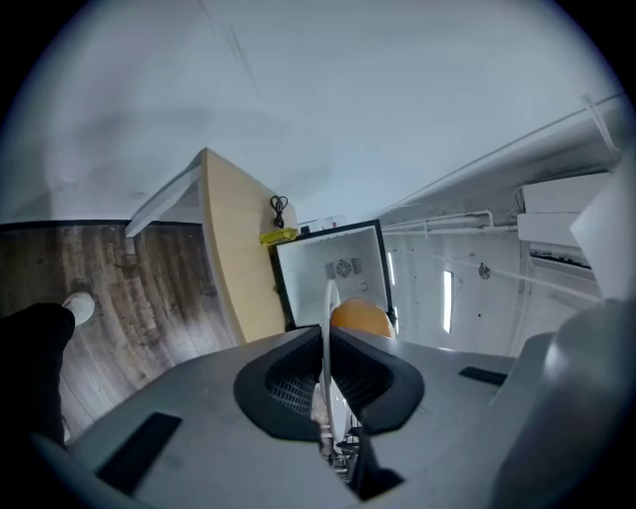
Looking at this photo, would you say the fridge at (332, 267) is nearer to the camera than the surface at (223, 341)? Return a boolean. Answer: True
Work out how far the surface at (230, 197) is from the camera's viewpoint. Report lengths in millimetres. Just the number. Answer: 390
Which would the camera see as farther away: the surface at (289, 346) or the surface at (326, 248)? Answer: surface at (326, 248)
